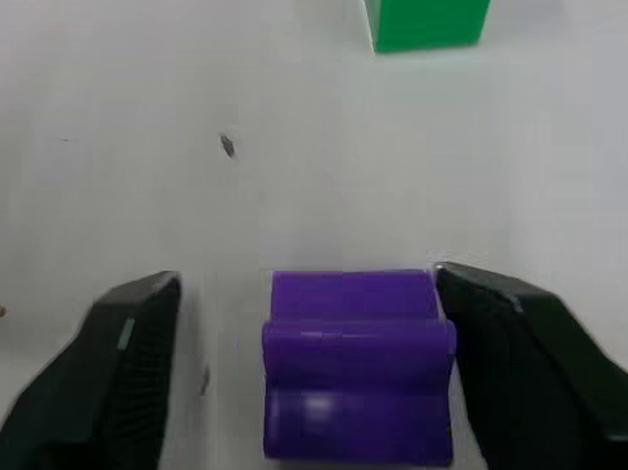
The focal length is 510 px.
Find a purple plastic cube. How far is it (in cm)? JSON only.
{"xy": [358, 344], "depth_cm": 7.9}
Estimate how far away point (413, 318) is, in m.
0.083
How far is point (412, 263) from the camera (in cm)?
11.6
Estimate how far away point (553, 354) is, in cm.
6.5
